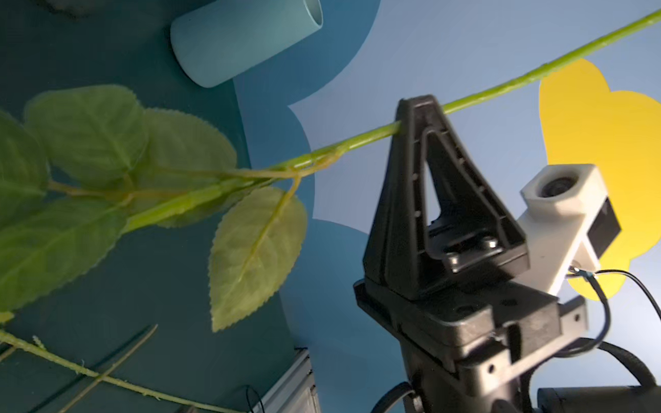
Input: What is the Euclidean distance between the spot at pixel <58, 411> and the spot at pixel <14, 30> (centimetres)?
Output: 32.0 cm
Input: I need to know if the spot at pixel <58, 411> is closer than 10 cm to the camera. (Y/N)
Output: N
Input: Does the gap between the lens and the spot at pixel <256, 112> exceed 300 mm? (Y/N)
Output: Y
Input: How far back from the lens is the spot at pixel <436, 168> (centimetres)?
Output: 16.3 cm
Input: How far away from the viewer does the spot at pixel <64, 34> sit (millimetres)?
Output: 369 mm
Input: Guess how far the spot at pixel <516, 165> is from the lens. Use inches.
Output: 22.2 in
